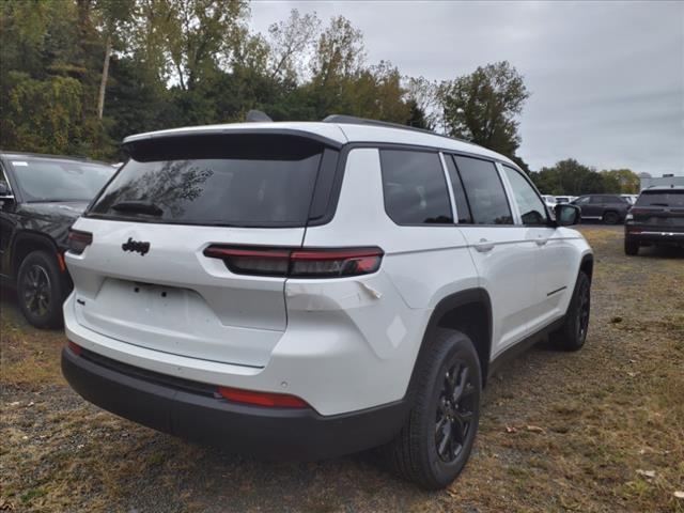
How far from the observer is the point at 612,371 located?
14.6ft

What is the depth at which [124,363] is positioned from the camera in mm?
2398

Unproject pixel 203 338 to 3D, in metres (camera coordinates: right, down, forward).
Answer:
(-0.56, 0.33, 2.15)

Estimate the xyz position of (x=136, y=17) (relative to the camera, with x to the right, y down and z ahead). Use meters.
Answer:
(-10.08, -11.71, 25.92)

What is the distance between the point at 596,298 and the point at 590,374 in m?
3.64

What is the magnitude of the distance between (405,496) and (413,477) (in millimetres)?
143

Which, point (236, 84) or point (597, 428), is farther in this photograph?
point (236, 84)

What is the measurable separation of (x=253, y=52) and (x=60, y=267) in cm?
3616

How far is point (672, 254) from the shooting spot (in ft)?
43.8

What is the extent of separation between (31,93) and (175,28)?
1368 centimetres

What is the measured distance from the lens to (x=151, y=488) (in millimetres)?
2650

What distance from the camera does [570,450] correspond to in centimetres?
308

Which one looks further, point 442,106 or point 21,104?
point 442,106

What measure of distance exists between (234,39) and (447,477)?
37903 mm

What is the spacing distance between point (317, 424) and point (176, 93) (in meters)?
34.1

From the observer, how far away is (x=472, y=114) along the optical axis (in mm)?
55750

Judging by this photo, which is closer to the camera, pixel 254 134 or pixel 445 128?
pixel 254 134

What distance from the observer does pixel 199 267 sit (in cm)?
211

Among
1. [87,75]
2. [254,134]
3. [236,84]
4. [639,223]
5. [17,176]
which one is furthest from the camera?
[236,84]

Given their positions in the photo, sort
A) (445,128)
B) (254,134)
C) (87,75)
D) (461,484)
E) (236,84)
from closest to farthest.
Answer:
(254,134) → (461,484) → (87,75) → (236,84) → (445,128)

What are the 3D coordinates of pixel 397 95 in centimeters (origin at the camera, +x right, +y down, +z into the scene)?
(456, -1333, 4381)

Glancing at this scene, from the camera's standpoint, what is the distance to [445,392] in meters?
2.65

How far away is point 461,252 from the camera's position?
2723mm
